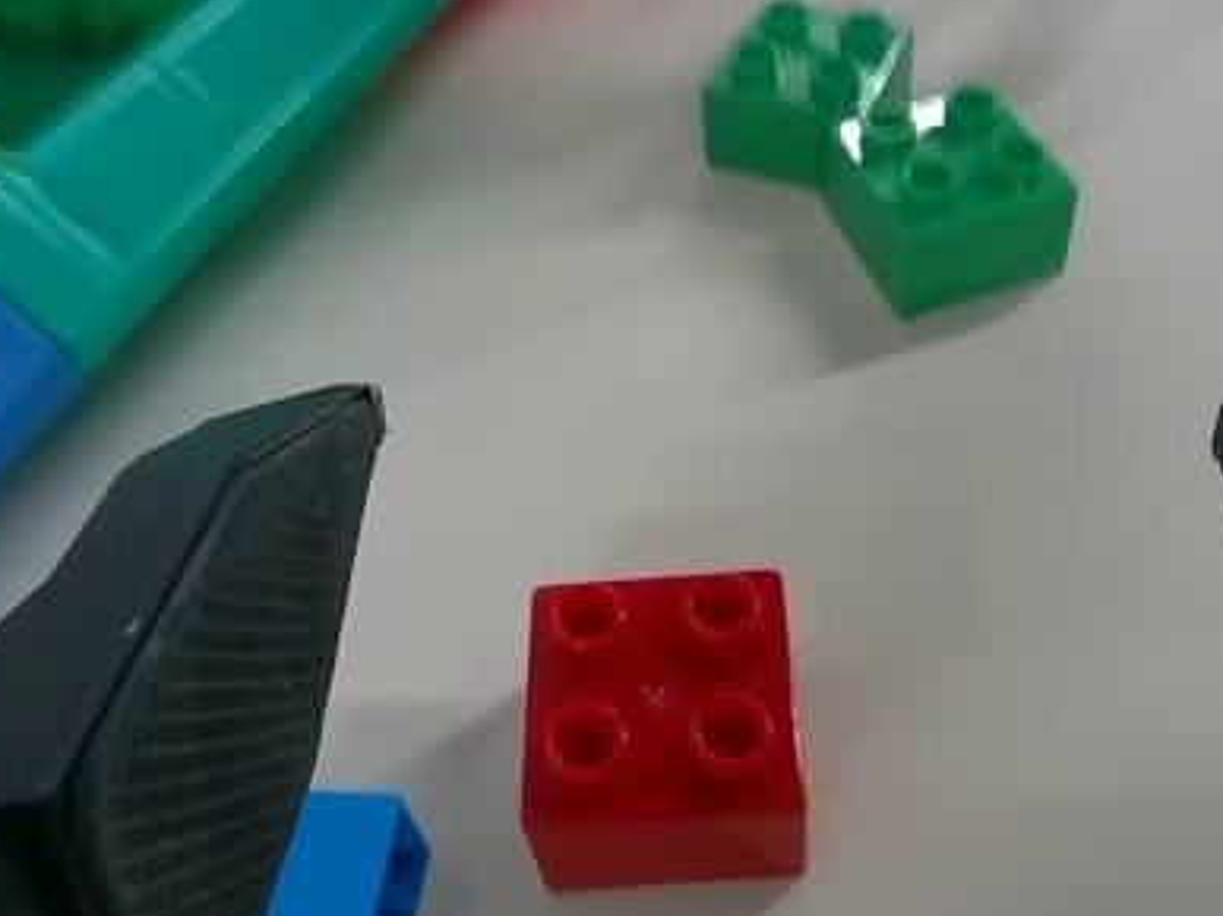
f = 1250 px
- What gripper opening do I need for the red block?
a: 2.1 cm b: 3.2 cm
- b
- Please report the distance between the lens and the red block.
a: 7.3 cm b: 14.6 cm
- b
